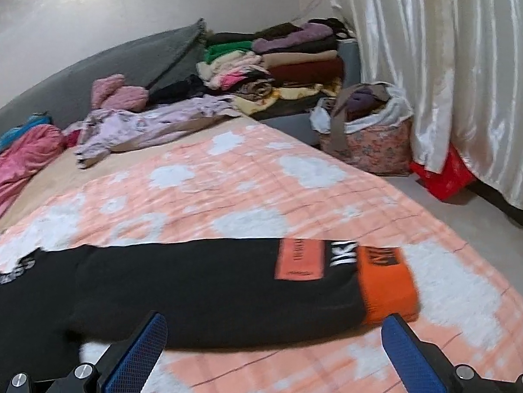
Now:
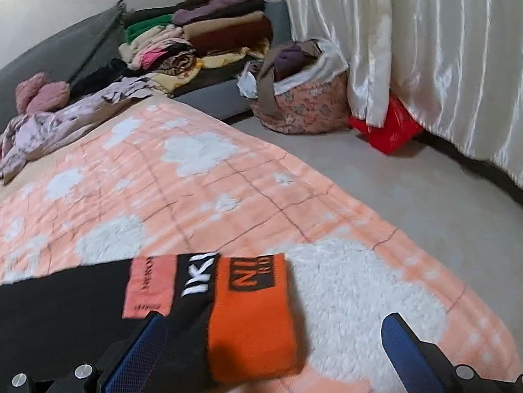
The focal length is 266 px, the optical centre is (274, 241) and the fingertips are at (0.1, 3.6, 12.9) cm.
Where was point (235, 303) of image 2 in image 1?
[376, 271]
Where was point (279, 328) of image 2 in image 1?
[408, 286]
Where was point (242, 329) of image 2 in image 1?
[384, 285]
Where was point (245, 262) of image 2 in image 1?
[375, 249]
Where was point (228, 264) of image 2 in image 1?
[364, 249]
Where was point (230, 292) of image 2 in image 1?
[370, 265]
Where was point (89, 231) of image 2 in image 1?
[222, 215]
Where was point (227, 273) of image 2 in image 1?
[365, 254]
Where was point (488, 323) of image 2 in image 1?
out of view
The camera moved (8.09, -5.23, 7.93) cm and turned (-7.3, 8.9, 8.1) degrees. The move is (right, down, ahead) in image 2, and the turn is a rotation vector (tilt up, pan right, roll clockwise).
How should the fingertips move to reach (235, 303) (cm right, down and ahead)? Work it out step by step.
Match in image 1: (376, 271)
Lens distortion: too large to triangulate
Depth by eye ≈ 16.1 cm
Right of the camera ≈ -2.4 cm
Down from the camera ≈ 3.9 cm
From the fingertips = (right, down, depth) − fingertips = (-2.4, 3.9, 16.1) − (0.1, 3.6, 12.9) = (-2.5, 0.3, 3.2) cm
Between the fingers? no
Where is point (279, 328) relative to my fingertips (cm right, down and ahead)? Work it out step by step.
Match in image 1: (408, 286)
Lens distortion: significant, but it mostly cancels in the depth
Corrected for the turn = (408, 286) rotated by (7.3, -8.9, -8.1) degrees = (361, 235)
Parallax in y = 235 − 328 = -93 px
Pixels from centre = 235 − 241 = -6 px
Depth = (focal length × move down − pixels from centre × move ahead) / parallax = (266 × (-5.23) − (-6) × 7.93) / (-93) = (-1391.18 − (-47.58)) / (-93) = -1343.6 / (-93) = 14.4 cm
Right of the camera ≈ 0.3 cm
Down from the camera ≈ 4.9 cm
From the fingertips = (right, down, depth) − fingertips = (0.3, 4.9, 14.4) − (0.1, 3.6, 12.9) = (0.2, 1.3, 1.5) cm
Between the fingers? maybe
